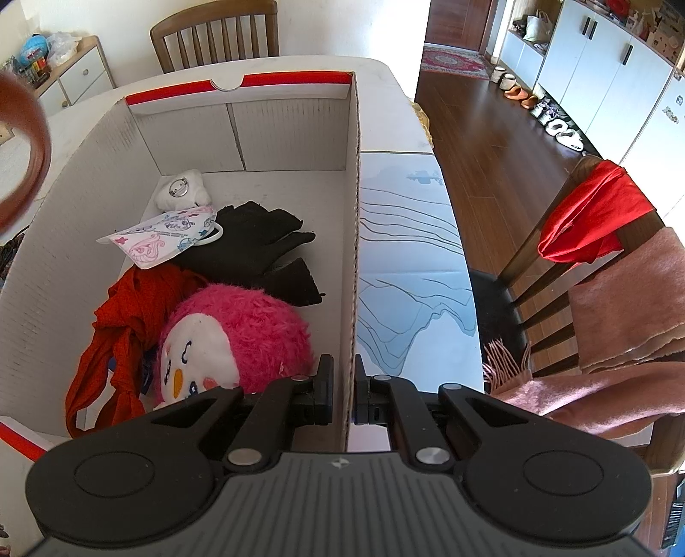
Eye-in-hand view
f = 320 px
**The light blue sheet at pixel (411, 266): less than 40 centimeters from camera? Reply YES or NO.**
YES

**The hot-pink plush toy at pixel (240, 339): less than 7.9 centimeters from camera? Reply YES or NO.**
NO

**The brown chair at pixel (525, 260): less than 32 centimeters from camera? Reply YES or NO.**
NO

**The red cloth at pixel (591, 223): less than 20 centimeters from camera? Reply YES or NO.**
NO

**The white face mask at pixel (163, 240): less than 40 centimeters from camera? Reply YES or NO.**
YES

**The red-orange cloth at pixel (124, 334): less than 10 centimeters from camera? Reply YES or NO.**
NO

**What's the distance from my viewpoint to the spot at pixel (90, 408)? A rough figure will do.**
18 centimeters

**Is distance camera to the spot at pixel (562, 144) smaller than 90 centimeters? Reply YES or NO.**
NO

